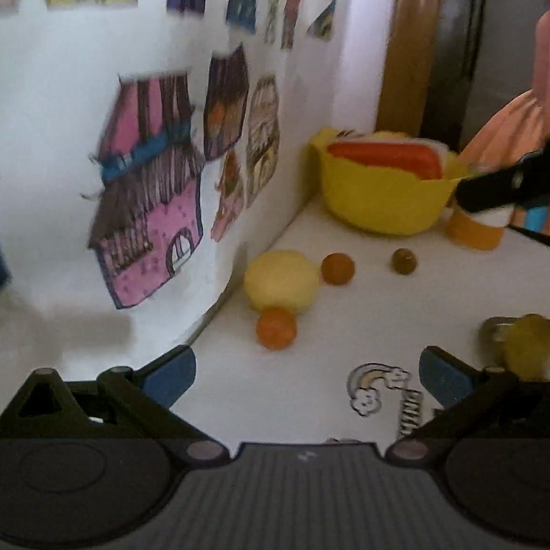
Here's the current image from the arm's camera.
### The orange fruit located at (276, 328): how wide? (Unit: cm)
~3.1 cm

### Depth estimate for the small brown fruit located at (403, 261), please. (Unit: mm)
~368 mm

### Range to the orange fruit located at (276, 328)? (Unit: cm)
~25.4 cm

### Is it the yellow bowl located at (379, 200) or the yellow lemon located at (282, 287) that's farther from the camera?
the yellow bowl

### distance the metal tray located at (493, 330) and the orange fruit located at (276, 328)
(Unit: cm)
~20.2 cm

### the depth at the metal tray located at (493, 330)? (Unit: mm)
~292 mm

